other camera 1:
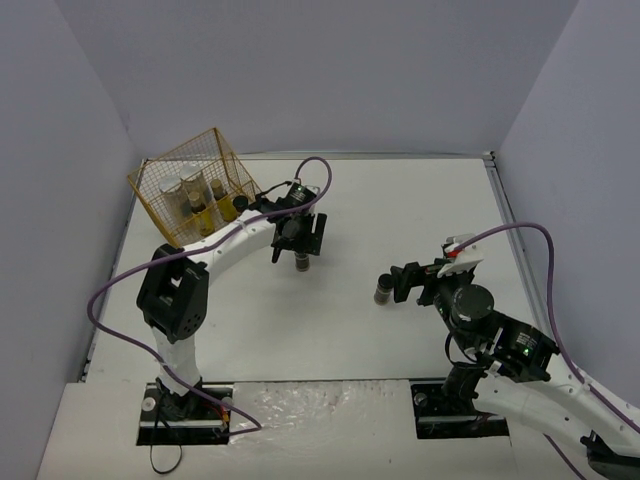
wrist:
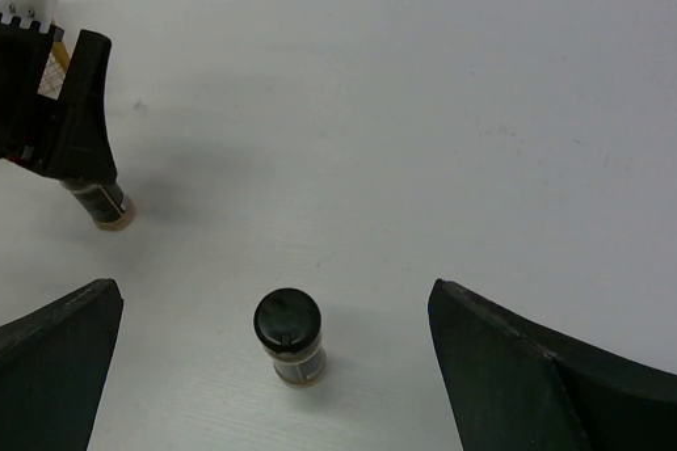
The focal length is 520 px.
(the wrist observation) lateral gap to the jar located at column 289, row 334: right 0.010 m
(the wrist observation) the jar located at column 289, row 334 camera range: 0.305 m
